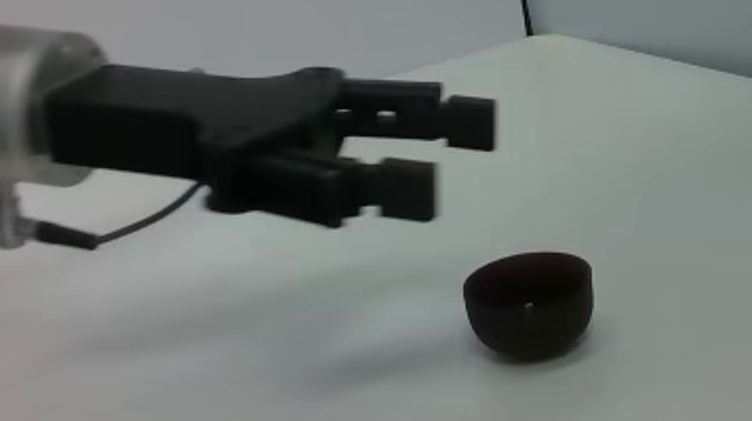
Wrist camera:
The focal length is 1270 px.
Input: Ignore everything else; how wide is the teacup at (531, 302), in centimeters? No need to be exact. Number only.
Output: 5
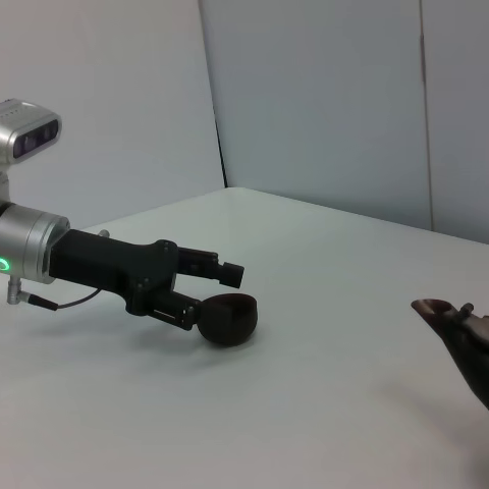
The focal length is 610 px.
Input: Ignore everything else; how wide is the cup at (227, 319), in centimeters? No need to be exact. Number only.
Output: 5
